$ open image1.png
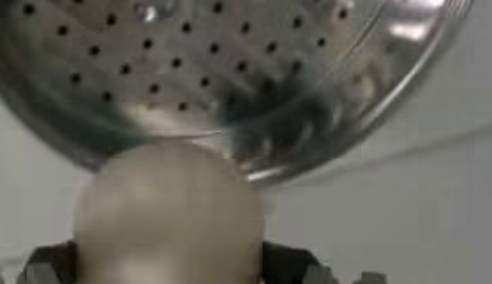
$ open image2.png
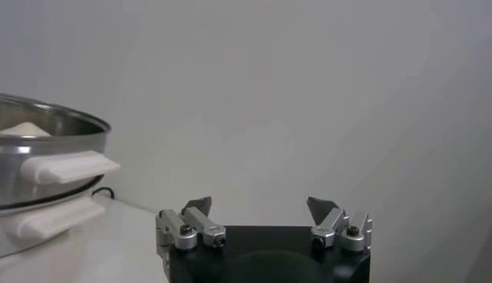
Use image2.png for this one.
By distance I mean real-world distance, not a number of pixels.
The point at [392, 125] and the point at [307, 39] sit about 240 millimeters from each other.
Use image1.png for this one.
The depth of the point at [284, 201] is 633 millimeters.
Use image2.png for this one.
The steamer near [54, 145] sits 257 millimeters from the camera.
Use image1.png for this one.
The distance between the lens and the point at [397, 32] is 391 millimeters.
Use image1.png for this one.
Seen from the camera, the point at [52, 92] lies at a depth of 371 millimeters.
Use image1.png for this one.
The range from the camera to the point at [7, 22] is 344 millimeters.
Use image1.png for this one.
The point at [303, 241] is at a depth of 580 millimeters.
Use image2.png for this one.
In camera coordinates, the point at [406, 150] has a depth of 501 millimeters.
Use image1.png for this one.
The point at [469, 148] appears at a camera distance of 683 millimeters.
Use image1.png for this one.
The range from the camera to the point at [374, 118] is 372 millimeters.
